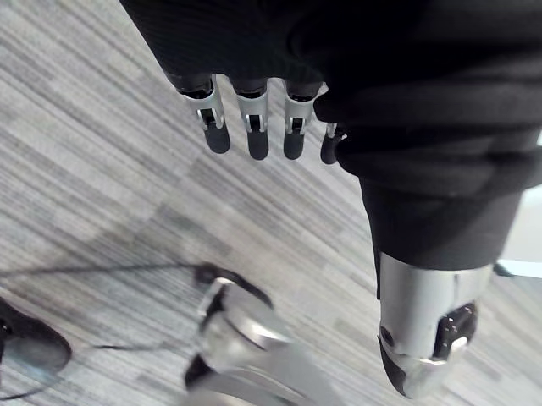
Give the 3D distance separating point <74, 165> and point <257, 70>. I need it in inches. My estimate is 19.0 inches.
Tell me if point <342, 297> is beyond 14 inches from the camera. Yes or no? yes
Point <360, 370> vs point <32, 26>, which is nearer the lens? Looks like point <32, 26>.
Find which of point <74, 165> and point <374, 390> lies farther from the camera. point <374, 390>
